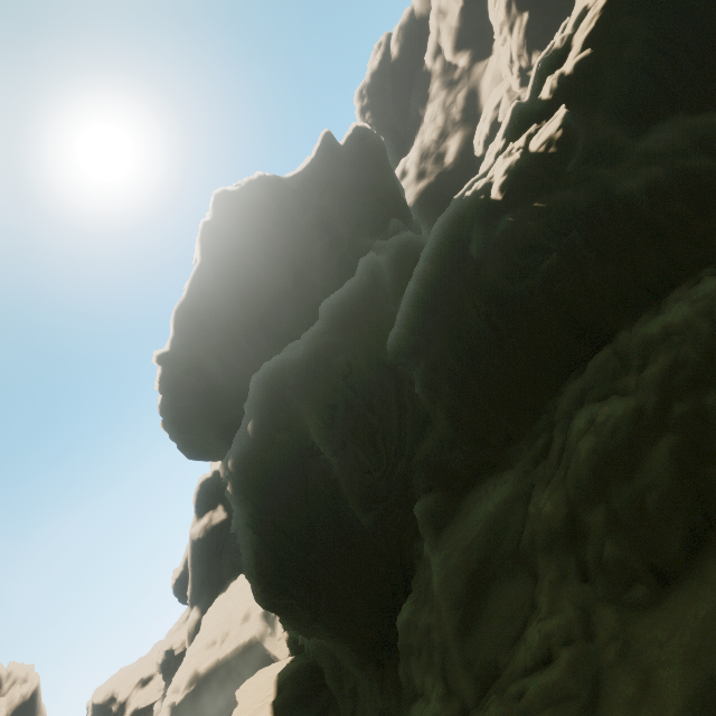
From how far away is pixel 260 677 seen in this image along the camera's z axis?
3562cm

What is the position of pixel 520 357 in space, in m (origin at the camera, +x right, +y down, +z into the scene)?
(7.79, -0.03, 17.12)

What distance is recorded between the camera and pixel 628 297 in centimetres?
1382

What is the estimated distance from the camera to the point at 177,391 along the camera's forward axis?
45.4m

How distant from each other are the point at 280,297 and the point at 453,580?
31521mm

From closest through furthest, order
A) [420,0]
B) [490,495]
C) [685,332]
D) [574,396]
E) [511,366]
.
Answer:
[685,332] < [574,396] < [490,495] < [511,366] < [420,0]

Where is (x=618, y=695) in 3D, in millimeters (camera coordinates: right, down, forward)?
(5954, 7722, 8195)

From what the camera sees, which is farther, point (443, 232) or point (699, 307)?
point (443, 232)

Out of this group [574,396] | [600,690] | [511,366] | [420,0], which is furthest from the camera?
[420,0]

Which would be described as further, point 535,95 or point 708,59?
point 535,95

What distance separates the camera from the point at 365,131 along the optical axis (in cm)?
4678

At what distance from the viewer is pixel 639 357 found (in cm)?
1234

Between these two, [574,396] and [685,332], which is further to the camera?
[574,396]

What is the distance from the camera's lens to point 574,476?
12039 millimetres

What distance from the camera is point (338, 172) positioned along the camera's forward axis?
150 feet

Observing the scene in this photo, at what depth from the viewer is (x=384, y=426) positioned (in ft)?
67.4

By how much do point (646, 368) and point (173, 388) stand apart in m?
47.2

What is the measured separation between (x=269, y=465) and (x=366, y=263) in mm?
15965

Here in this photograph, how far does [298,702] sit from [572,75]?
4500 cm

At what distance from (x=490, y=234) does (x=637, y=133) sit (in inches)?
328

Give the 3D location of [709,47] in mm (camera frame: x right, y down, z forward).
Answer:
(14873, -13123, 15133)

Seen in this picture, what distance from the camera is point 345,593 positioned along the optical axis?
21203 millimetres

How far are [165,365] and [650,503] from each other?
4716cm
